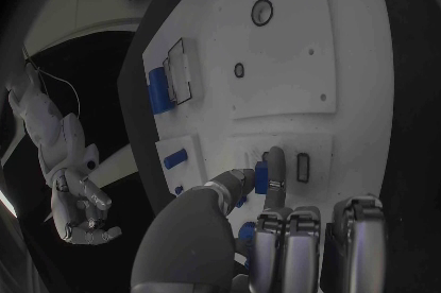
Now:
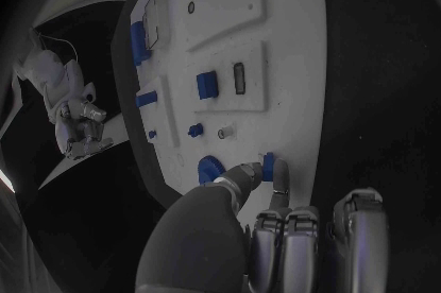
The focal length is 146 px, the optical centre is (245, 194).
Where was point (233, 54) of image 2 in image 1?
[298, 143]
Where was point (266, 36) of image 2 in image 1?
[336, 130]
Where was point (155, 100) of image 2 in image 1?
[184, 159]
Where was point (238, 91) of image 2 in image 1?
[300, 179]
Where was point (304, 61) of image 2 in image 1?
[367, 161]
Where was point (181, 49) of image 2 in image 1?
[220, 112]
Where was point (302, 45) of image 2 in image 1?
[367, 146]
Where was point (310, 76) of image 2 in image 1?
[371, 175]
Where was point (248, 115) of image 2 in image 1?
[305, 197]
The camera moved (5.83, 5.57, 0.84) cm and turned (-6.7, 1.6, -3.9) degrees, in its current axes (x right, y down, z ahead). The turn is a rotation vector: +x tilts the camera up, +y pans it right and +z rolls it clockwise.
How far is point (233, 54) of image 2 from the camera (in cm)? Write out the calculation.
Same point in image 1: (298, 143)
Lens distortion: too large to triangulate
Depth by eye ≈ 11.1 cm
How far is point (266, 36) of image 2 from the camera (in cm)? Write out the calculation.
Same point in image 1: (336, 130)
Lens distortion: too large to triangulate
Depth by eye ≈ 9.5 cm
